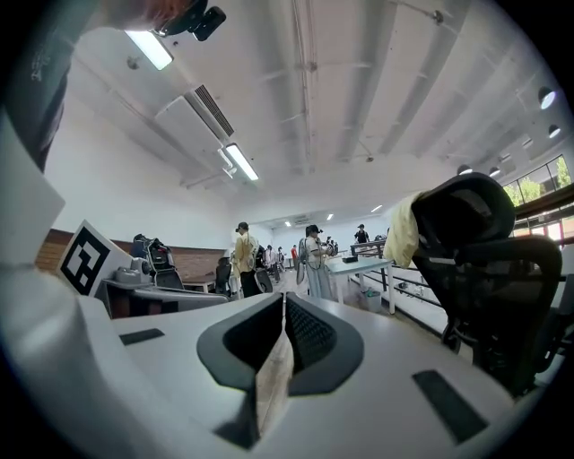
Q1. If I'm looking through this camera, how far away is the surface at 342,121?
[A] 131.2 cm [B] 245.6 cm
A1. [B] 245.6 cm

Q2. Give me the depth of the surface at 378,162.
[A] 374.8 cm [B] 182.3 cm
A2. [A] 374.8 cm

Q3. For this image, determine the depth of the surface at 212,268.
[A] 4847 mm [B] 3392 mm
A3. [B] 3392 mm

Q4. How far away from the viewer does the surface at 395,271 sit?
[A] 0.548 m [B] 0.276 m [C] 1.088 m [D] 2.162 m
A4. [D] 2.162 m

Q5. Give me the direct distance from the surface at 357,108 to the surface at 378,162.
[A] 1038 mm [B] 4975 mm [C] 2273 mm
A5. [C] 2273 mm

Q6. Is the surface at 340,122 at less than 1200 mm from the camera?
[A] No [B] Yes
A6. [A] No

